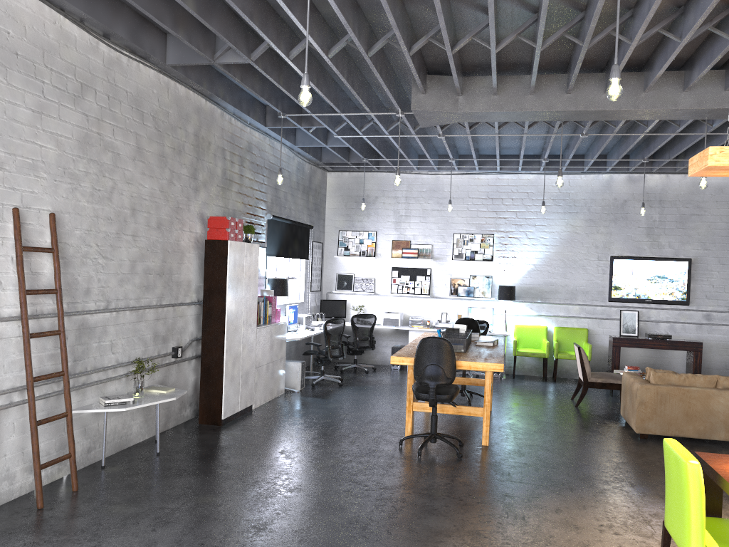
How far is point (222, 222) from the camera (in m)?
6.982
